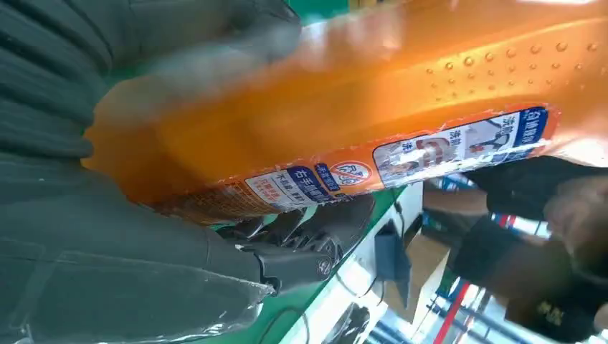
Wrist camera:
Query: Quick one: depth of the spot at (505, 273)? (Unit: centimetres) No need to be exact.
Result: Roughly 140 cm.
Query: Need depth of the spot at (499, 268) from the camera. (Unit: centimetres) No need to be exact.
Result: 141 cm from the camera.
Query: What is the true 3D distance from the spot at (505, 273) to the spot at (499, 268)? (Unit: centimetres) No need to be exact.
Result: approx 3 cm
